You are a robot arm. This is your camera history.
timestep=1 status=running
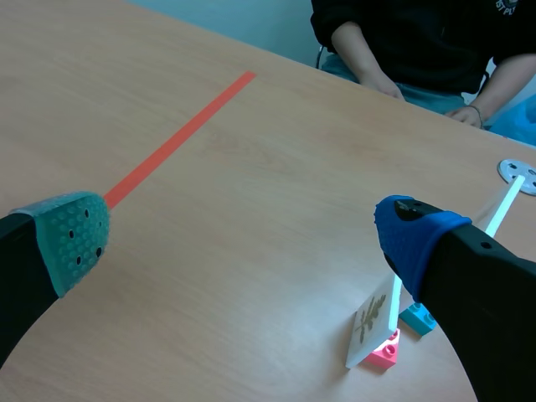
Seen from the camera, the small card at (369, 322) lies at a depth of 27.1 centimeters.
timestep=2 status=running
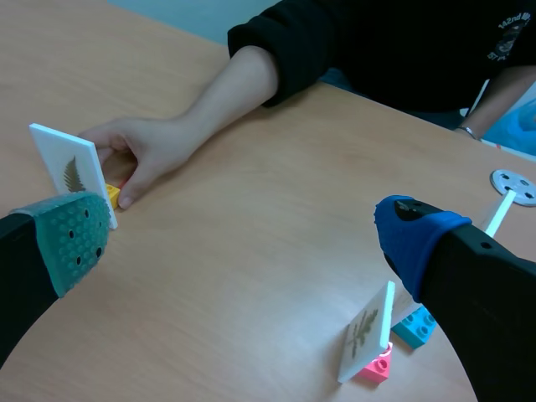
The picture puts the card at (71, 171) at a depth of 30.8 centimeters.
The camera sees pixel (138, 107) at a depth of 49.3 centimeters.
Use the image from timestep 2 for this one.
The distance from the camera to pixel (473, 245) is 7.5 centimeters.
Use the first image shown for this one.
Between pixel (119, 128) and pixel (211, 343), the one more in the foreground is pixel (211, 343).
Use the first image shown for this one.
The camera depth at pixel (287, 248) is 36.2 centimeters.
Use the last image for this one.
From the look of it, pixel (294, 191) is 43.0 centimeters from the camera.
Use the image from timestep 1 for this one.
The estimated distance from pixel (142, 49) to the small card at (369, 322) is 58.0 centimeters.
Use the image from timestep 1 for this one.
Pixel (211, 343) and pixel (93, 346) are 9.9 centimeters apart.
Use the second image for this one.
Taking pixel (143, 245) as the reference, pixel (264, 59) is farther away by 10.4 centimeters.
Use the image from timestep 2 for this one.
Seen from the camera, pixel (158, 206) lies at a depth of 38.2 centimeters.
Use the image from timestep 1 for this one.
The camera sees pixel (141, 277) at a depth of 31.9 centimeters.
